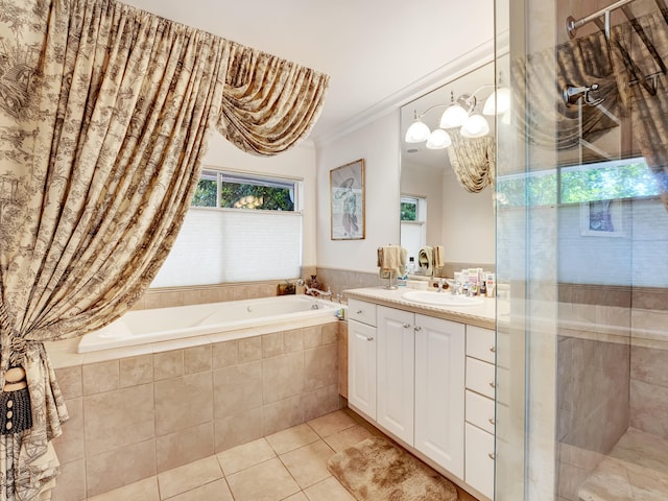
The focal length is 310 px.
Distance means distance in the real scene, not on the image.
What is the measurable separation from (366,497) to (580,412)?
1.13m

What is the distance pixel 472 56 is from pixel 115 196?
2.18 m

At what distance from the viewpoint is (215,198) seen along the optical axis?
3.19 metres

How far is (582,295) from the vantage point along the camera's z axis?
1.06 metres

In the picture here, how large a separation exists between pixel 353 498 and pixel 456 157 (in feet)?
7.16

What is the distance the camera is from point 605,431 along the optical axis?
4.00ft

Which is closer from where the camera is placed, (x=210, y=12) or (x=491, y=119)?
(x=210, y=12)

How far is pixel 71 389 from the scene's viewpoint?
1578 mm

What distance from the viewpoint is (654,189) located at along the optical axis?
1089mm

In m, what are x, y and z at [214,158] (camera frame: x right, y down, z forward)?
(-1.20, -0.93, 3.12)

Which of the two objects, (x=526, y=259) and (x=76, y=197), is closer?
(x=526, y=259)

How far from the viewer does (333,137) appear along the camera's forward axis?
11.1 ft

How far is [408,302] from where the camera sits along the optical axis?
1.82 m

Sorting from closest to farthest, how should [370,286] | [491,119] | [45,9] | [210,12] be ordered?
1. [45,9]
2. [210,12]
3. [491,119]
4. [370,286]

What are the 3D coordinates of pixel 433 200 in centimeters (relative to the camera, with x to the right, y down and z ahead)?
(76, -38, 234)

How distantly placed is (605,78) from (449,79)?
1.32m

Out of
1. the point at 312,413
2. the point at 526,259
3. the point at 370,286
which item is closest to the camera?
the point at 526,259

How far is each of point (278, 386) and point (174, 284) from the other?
1511mm

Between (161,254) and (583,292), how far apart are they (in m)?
1.71

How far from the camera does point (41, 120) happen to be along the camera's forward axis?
1.16 meters

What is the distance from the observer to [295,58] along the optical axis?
208 cm

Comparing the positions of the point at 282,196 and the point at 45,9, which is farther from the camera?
the point at 282,196

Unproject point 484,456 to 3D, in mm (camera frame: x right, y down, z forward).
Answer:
(702, 959, 1439)
